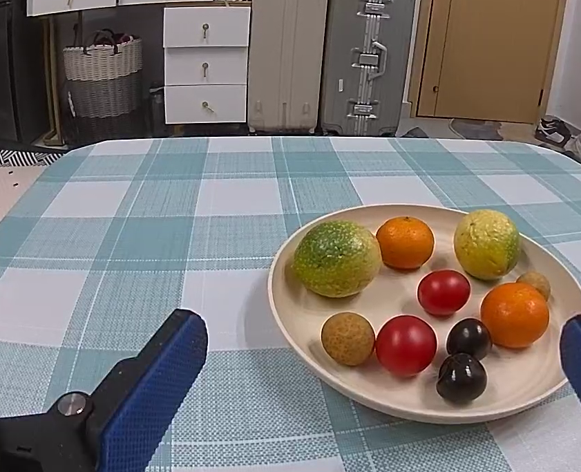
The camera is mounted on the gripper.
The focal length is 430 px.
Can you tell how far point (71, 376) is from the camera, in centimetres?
About 23.3 cm.
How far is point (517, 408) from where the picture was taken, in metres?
About 0.179 m.
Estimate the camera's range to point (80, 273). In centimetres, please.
About 32.1 cm.
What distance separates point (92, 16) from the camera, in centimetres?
About 164.8 cm.
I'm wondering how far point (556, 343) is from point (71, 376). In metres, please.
About 0.316 m.
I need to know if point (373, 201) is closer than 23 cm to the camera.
Nope.
